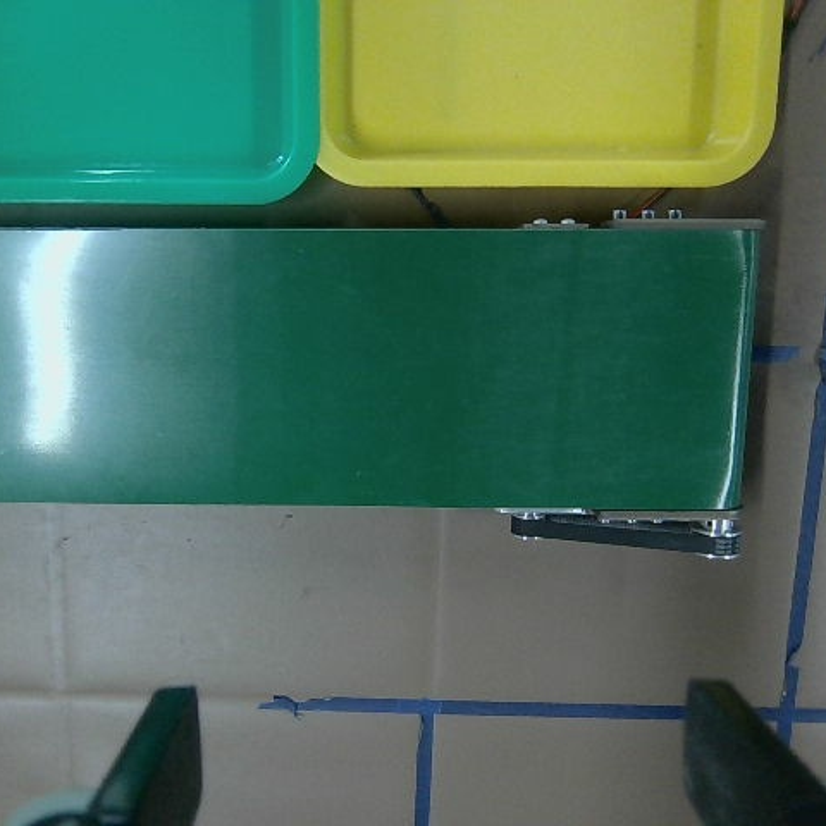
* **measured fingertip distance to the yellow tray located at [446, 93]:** 0.391 metres
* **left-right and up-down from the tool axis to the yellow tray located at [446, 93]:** right by 0.026 metres and up by 0.216 metres
